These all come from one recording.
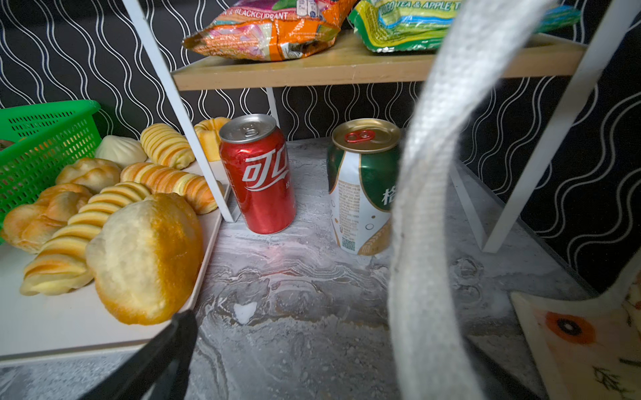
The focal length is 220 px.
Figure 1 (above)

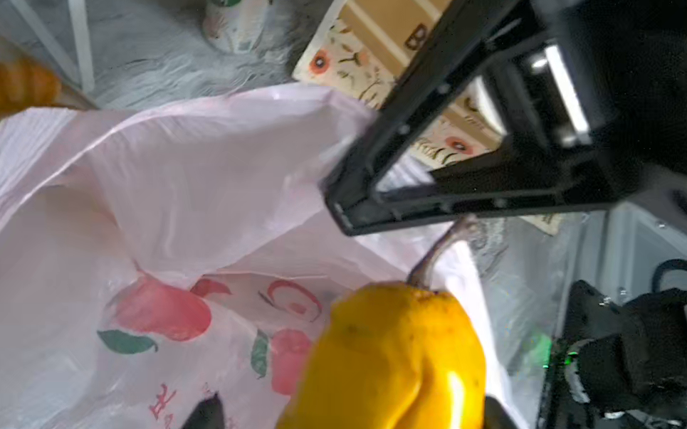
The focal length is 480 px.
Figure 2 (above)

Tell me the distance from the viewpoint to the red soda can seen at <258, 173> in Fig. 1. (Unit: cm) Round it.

About 21 cm

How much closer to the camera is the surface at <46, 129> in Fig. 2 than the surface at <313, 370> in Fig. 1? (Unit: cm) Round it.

3 cm

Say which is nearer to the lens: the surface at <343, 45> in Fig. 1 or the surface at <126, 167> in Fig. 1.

The surface at <343, 45> in Fig. 1

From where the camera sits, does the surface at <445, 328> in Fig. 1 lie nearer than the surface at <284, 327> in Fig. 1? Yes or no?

Yes

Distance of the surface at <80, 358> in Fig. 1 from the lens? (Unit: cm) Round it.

About 18 cm

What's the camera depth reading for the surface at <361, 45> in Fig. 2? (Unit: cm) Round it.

About 47 cm

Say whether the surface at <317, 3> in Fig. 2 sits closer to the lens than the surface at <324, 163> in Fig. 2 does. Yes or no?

No

